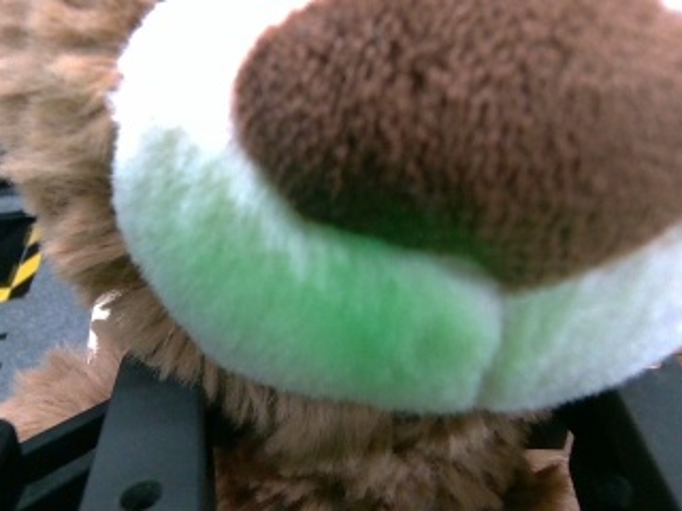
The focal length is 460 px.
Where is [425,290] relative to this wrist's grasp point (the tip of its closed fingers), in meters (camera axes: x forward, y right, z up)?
(-0.062, 0.002, 0.004)

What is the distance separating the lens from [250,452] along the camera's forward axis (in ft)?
0.23

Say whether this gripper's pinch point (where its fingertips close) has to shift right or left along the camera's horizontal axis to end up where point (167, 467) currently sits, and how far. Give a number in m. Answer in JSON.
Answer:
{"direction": "left", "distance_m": 0.028}

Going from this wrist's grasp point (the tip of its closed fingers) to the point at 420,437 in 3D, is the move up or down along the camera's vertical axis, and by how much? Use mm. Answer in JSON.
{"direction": "down", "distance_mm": 19}

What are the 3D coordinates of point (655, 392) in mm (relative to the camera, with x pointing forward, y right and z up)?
(66, 45, -19)

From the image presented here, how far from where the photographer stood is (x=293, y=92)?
0.150 feet

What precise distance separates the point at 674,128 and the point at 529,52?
0.052 ft

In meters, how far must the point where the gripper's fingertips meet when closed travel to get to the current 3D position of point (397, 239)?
0.06

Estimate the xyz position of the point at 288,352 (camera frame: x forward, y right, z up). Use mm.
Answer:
(57, -6, -12)

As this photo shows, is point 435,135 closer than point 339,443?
Yes

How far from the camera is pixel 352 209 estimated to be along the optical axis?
0.160 ft

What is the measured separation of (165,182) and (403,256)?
2.8cm

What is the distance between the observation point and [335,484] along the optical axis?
6.8 centimetres

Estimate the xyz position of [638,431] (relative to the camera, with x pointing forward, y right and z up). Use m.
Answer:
(0.061, 0.039, -0.023)

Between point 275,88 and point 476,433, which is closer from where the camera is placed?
point 275,88

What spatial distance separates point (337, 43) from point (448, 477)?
2.41 inches

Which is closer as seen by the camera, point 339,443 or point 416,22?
point 416,22

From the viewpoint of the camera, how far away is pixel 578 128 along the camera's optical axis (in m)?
0.04

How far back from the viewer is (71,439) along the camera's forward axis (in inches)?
2.70

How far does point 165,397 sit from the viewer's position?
0.216ft

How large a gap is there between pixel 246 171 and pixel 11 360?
4.190ft

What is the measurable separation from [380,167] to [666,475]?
0.05 metres

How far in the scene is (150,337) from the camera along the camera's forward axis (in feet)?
0.23

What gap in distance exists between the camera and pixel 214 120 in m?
0.05

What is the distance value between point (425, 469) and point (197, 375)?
0.119 ft
